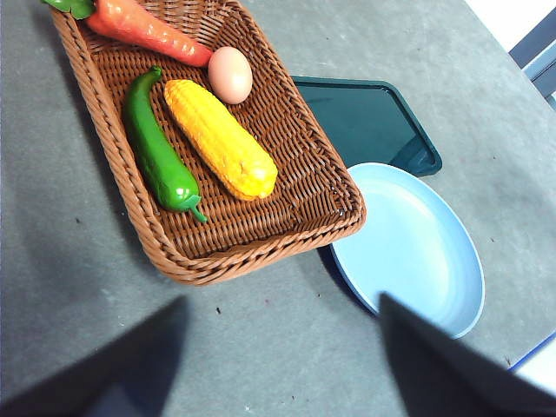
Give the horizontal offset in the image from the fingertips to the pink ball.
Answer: The off-center distance of the pink ball from the gripper centerline is 5.3 centimeters to the left.
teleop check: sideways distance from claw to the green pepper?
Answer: With respect to the gripper tips, the lateral displacement of the green pepper is 9.8 centimeters to the left.
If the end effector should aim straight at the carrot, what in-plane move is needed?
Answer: Relative to where the gripper currently aims, the carrot lies 12.1 centimeters to the left and 10.0 centimeters up.
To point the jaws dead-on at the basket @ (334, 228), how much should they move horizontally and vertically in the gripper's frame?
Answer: The alignment correction needed for the basket @ (334, 228) in the gripper frame is 4.0 centimeters to the right and 5.6 centimeters down.
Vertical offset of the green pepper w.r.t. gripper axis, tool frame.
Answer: The gripper's vertical error to the green pepper, expressed in its own frame, is 0.3 centimeters up.
